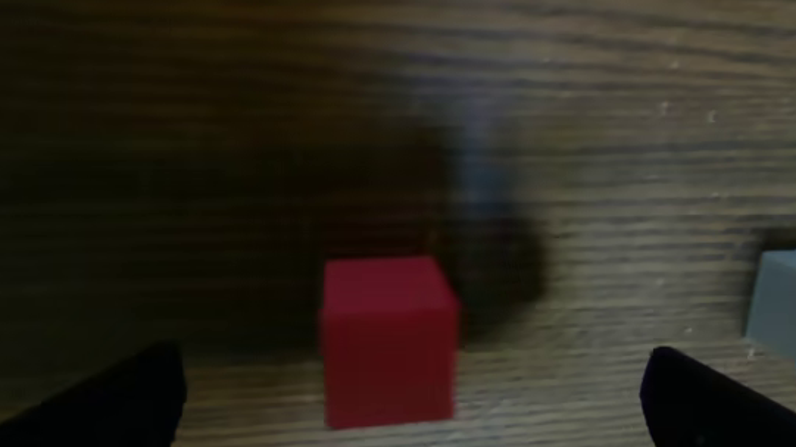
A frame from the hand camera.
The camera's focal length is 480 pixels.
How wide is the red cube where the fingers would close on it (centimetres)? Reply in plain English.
The real-world width of the red cube is close to 2.5 cm.
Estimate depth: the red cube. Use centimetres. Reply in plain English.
The estimated depth of the red cube from the camera is 8.8 cm.
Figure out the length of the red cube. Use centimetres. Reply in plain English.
The actual length of the red cube is close to 3.7 cm.
